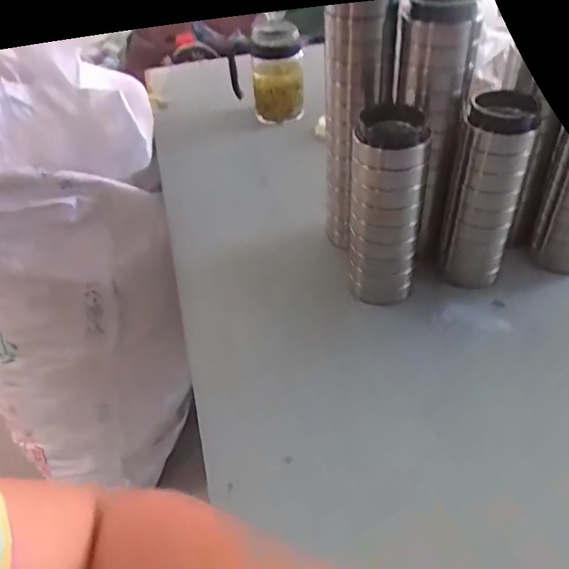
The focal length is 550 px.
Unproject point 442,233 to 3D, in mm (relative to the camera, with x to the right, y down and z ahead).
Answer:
(165, -54, 579)

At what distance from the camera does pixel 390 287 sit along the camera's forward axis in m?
0.56

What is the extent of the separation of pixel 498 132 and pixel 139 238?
513 millimetres

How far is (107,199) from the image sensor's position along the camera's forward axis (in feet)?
2.55

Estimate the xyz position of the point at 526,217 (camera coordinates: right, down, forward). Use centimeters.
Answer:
(26.4, -7.3, 60.2)

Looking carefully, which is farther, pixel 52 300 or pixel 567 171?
pixel 52 300

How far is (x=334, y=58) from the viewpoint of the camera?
1.673 feet

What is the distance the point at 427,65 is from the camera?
0.50m

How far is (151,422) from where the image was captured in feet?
3.40

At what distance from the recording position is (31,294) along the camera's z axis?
0.84 metres

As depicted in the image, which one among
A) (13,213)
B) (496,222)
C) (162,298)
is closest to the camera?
(496,222)

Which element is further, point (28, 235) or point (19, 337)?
point (19, 337)

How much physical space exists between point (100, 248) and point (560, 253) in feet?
2.13

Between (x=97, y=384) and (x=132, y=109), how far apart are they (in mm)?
483

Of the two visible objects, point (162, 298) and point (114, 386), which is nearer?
point (162, 298)

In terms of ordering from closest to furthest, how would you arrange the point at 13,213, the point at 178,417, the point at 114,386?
1. the point at 13,213
2. the point at 114,386
3. the point at 178,417

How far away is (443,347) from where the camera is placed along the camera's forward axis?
558 millimetres

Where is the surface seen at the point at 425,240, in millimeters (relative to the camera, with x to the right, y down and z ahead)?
(152, -47, 600)

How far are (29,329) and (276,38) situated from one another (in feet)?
1.97

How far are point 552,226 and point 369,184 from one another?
8.74 inches

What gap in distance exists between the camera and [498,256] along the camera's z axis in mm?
565

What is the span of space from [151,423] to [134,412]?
0.154ft

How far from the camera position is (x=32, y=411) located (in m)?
1.01
